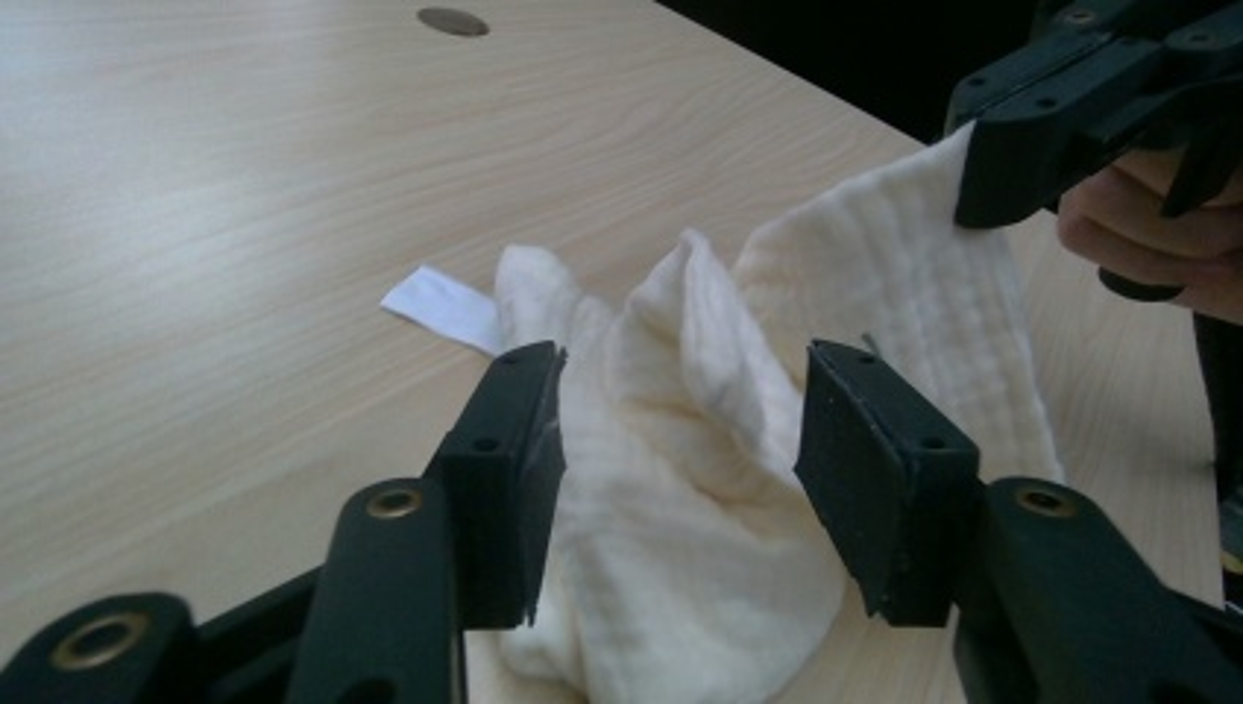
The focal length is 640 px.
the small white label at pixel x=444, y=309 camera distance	0.24 m.
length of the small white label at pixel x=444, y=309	0.04 m.
